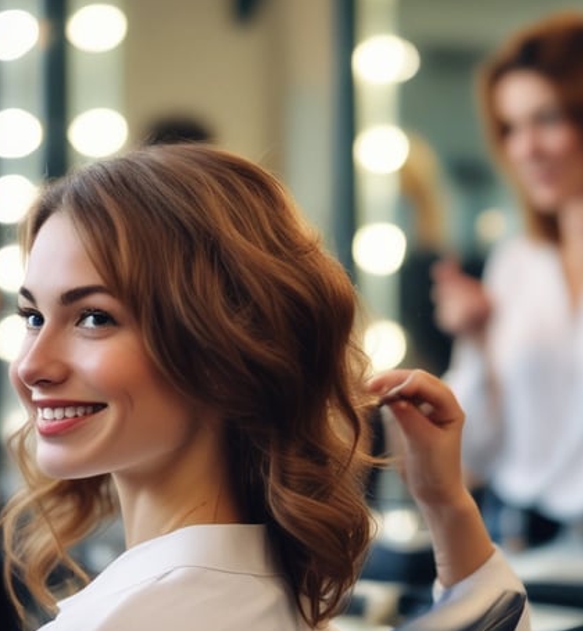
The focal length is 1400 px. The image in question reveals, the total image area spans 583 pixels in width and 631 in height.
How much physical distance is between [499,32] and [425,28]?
16 cm

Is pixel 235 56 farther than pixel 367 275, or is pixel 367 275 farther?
pixel 235 56

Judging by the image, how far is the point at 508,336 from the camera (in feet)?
8.54

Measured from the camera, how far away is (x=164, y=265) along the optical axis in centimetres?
93

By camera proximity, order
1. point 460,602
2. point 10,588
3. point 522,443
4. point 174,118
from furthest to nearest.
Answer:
point 174,118 > point 522,443 > point 10,588 > point 460,602

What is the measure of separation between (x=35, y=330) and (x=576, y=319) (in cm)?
168

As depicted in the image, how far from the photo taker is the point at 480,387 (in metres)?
2.58

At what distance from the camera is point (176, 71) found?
4157 millimetres

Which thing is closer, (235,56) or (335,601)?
(335,601)

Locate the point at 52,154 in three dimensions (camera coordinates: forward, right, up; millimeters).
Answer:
(3068, -518, 348)

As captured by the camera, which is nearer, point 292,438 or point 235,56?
point 292,438

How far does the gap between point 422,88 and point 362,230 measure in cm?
33

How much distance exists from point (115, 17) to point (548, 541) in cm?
173

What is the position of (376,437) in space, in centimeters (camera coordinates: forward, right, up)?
(238, 15, -21)

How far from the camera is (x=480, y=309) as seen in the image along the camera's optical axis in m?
2.61

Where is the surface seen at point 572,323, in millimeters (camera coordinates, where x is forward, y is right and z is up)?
(2530, 510, -15)

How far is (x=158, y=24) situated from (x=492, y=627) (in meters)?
3.47

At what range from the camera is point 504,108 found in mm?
2633

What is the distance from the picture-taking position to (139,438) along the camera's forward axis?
3.07 feet

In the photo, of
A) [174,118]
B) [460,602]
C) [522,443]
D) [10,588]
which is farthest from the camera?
[174,118]

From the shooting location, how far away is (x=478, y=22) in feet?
9.38

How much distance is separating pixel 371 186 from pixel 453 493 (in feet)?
6.01

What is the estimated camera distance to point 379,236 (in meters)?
2.88
